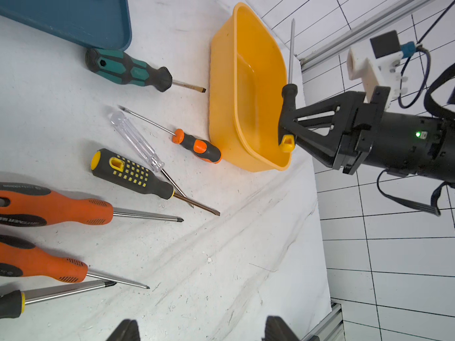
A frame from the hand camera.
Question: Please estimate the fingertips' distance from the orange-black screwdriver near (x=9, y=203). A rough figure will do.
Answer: From the end effector fingertips to the orange-black screwdriver near (x=9, y=203) it is 0.15 m.

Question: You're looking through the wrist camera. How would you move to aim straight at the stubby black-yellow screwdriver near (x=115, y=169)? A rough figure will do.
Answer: The lateral and vertical move bringing the gripper in line with the stubby black-yellow screwdriver near (x=115, y=169) is 0.08 m left and 0.02 m up.

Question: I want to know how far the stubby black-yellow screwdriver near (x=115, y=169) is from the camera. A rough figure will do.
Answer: The photo places the stubby black-yellow screwdriver near (x=115, y=169) at a depth of 0.21 m.

